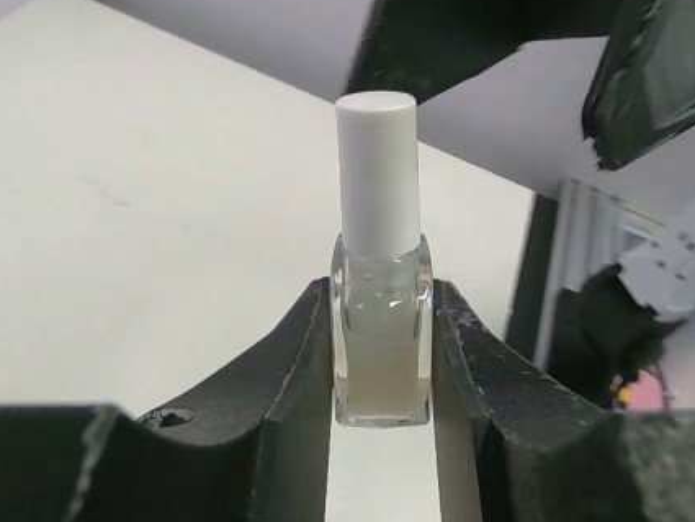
Taking depth into account, what's the distance between the white cap seen at (375, 120) and the small bottle seen at (381, 288), in mm?
=> About 32 mm
How long does the small bottle seen at (381, 288) measure from end to end, in mm?
=> About 68 mm
Could you tell me the width of the small bottle seen at (381, 288), in mm?
=> About 19 mm
Estimate how far from the lens the small bottle seen at (381, 288) is. Use mm.
=> About 124 mm
